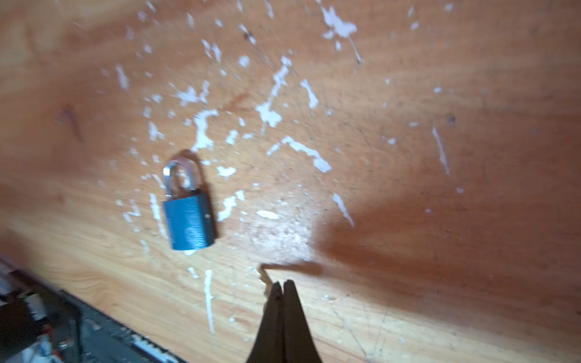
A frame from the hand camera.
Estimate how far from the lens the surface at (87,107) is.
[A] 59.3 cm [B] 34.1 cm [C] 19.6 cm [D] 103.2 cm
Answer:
[C]
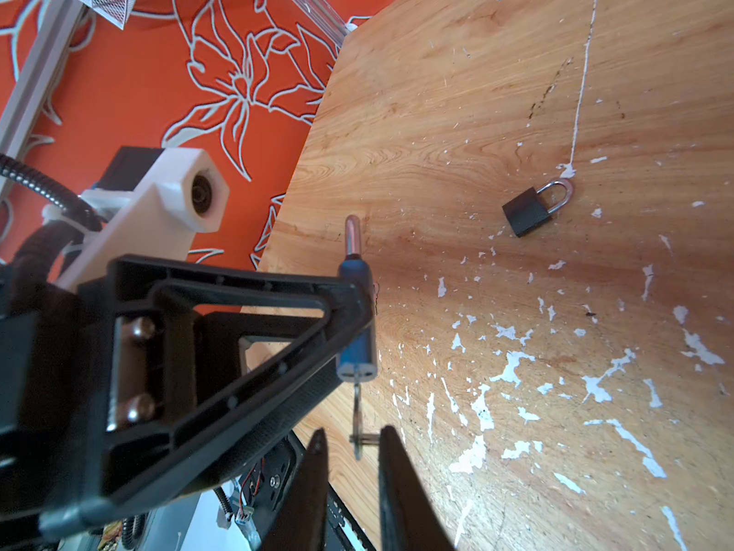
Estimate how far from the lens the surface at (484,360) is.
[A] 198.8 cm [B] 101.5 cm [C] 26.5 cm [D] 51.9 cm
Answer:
[C]
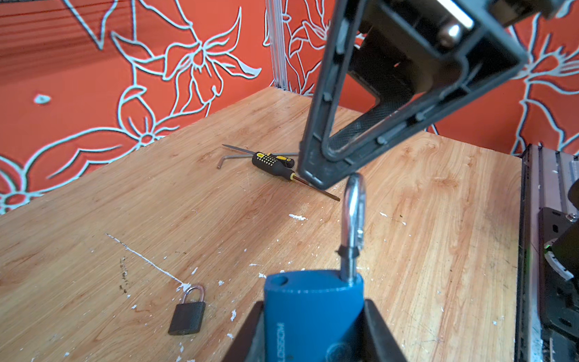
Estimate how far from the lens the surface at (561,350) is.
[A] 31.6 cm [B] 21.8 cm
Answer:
[B]
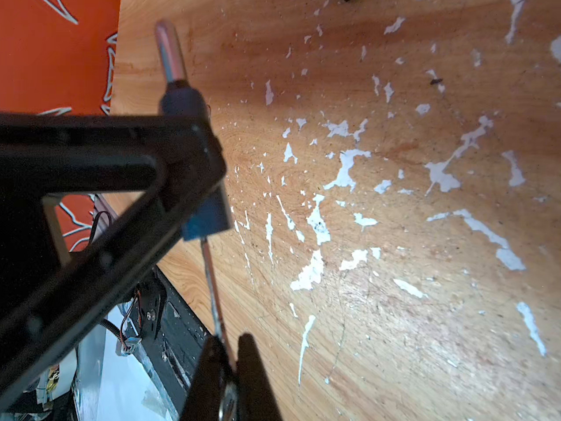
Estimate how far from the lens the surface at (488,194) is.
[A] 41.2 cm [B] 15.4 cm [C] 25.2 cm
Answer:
[B]
